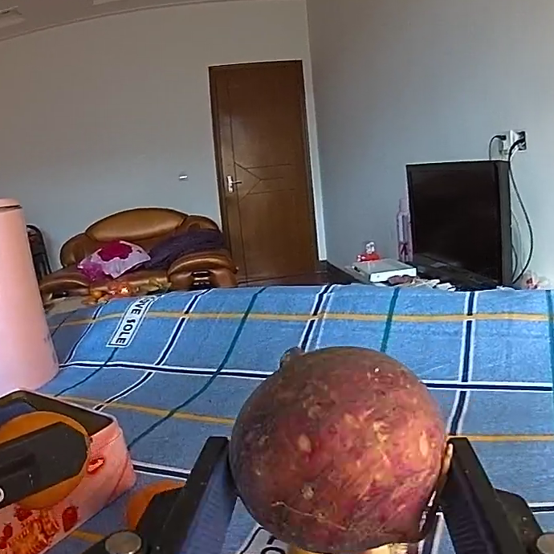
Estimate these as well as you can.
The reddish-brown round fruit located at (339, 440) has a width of 5 centimeters.
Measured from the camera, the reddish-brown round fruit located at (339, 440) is 9 centimeters away.
